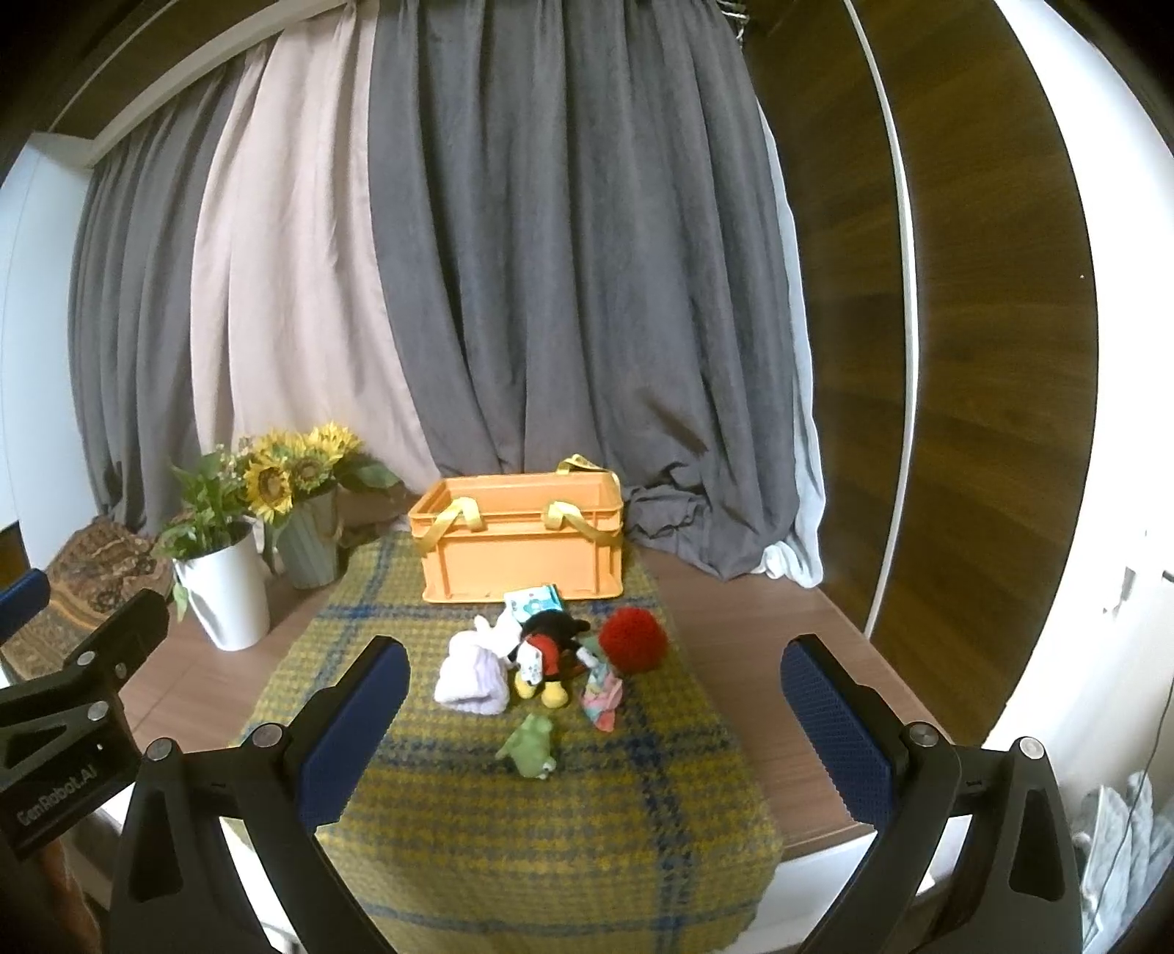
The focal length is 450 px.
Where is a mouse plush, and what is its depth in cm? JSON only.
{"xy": [548, 650], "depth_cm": 43.1}
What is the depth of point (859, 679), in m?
0.44
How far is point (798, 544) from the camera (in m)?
0.69
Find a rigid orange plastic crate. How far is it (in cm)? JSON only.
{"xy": [495, 534], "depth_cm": 59.2}
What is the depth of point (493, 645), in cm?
50.1
